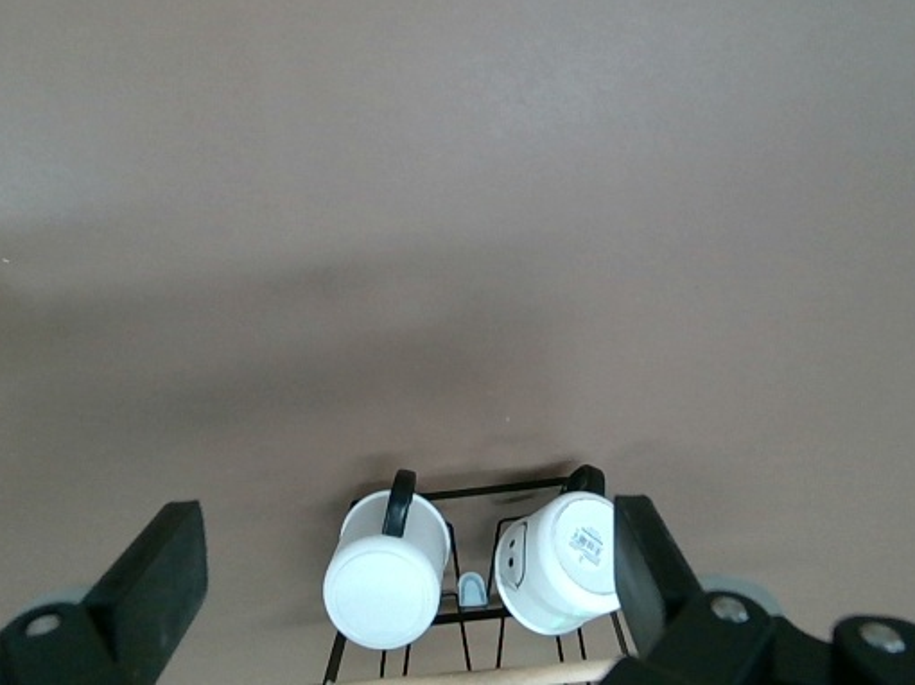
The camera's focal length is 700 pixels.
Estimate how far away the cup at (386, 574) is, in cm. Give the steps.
Real size ≈ 11.2 cm
Edge pixels: (364, 644), (414, 493)
Apparent size = √((414 − 364)² + (644 − 493)²) = 159 px
Depth = focal length × real size ÷ apparent size = 700 × 11.2 ÷ 159 = 49.3 cm
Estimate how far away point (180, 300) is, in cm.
62.3
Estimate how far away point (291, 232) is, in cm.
61.2
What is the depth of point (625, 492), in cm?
64.2
